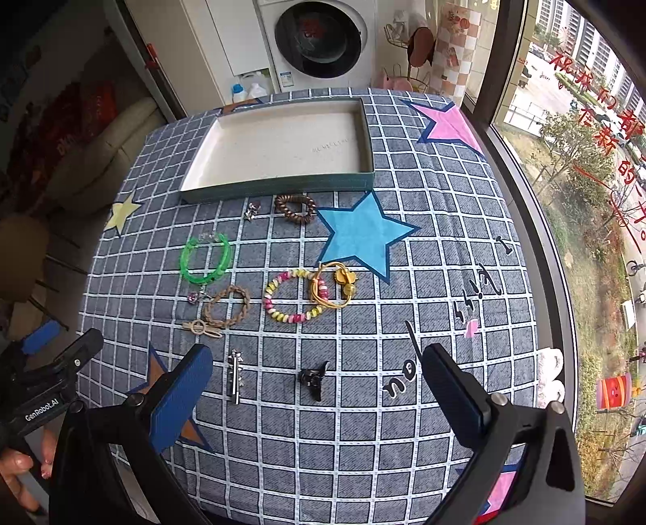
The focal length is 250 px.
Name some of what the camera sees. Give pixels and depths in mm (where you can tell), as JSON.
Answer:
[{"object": "yellow cord bracelet", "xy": [333, 284]}, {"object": "green bangle", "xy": [206, 257]}, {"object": "silver barrette", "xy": [234, 376], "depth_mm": 250}, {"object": "empty green-sided tray", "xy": [278, 188], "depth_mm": 326}, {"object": "brown spiral hair tie", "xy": [295, 208]}, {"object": "pink-yellow bead bracelet", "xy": [291, 300]}]

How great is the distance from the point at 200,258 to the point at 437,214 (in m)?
0.330

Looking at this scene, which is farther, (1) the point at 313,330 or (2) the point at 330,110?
(2) the point at 330,110

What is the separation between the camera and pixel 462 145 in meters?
0.347

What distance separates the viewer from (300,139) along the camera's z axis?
377mm

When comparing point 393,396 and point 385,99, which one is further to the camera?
point 385,99

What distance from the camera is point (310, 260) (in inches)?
11.72

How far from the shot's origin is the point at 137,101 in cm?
84.0

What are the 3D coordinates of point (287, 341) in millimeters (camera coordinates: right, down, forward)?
(-32, 71, 266)

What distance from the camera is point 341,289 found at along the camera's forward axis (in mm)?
281

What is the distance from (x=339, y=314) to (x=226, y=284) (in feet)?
0.478

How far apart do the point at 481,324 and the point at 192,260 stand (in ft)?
1.264

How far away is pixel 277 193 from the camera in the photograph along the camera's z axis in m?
0.339

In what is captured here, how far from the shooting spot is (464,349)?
0.236 meters

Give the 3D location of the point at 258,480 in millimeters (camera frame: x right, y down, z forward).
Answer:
(-67, 238, 211)

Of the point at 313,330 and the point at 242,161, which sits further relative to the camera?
the point at 242,161

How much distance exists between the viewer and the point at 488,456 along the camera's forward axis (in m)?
0.041

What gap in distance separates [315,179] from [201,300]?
8.50 inches
